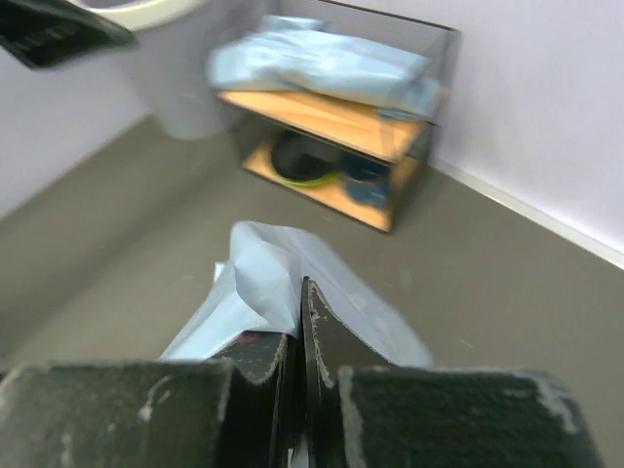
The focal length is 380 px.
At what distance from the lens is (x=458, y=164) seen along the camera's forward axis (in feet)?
2.166

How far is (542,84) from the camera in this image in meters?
0.473

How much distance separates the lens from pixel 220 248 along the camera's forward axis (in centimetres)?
63.2

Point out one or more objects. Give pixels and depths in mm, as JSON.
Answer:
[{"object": "wooden shelf", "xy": [336, 117], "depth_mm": 515}]

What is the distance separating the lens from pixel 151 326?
1.881 feet

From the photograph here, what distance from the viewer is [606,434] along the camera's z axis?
17.06 inches

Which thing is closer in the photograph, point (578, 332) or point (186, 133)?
point (578, 332)

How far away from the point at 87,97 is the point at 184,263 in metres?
0.446

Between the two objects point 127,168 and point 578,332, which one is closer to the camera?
point 578,332

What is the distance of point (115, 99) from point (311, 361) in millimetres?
918

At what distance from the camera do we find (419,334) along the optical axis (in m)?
0.519

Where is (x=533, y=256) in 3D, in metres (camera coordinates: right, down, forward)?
(0.326, 0.029, 0.557)

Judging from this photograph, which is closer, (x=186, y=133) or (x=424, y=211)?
(x=424, y=211)

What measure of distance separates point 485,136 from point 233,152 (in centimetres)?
45.0

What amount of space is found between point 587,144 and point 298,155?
427 mm

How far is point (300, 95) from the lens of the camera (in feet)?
1.798

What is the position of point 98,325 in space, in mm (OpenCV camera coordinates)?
(-329, 136, 586)

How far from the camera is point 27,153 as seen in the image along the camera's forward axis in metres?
0.756
